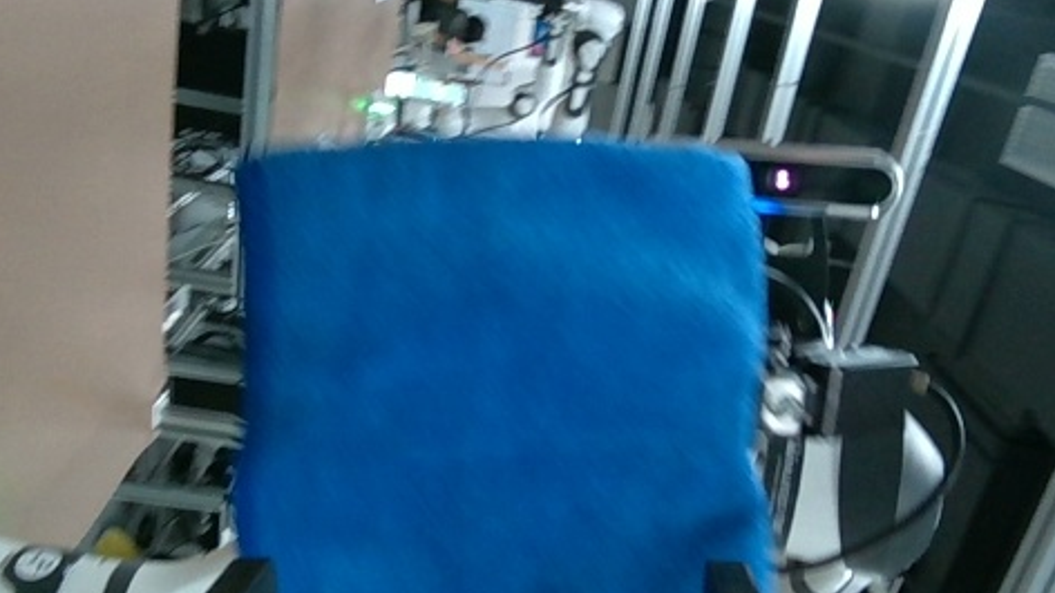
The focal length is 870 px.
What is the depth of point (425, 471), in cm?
16.6
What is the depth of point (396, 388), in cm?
16.7
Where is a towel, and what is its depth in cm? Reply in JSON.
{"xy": [492, 421], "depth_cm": 16.9}
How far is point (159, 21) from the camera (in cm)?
122.0
